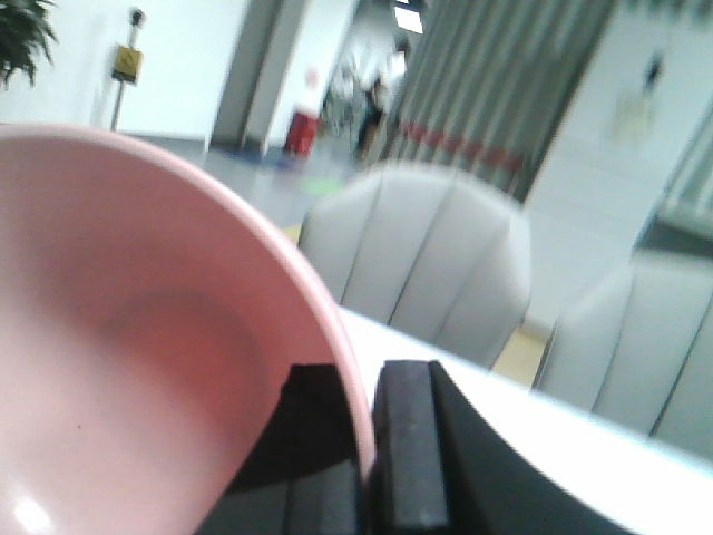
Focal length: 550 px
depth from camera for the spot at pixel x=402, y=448 0.091 m.
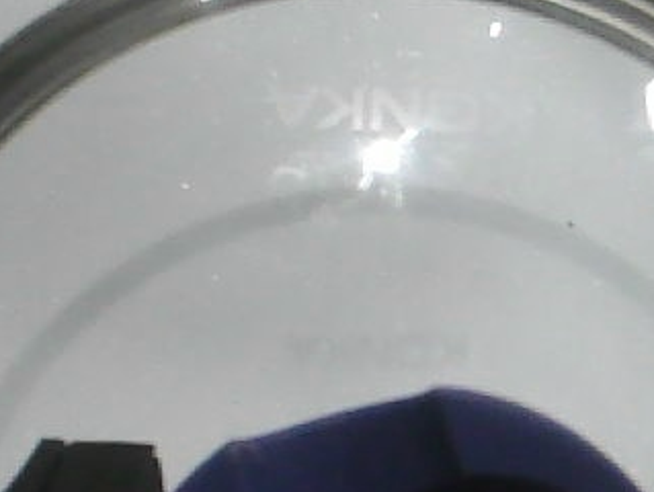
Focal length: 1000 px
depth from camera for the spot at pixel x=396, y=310 0.197 m.
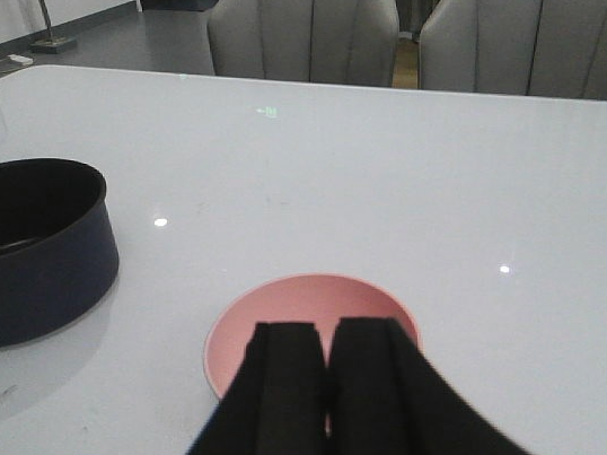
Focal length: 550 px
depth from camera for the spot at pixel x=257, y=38 1.390 m.
